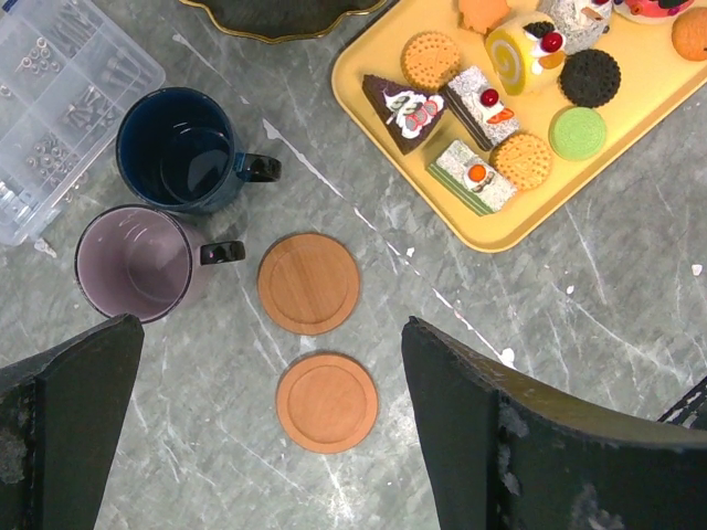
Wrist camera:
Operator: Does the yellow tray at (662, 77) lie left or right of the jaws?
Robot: Right.
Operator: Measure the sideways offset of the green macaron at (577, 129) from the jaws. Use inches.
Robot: 9.8 in to the right.
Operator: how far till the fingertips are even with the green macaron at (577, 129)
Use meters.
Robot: 0.266 m.
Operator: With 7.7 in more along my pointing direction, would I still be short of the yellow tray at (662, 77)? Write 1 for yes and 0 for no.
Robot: 1
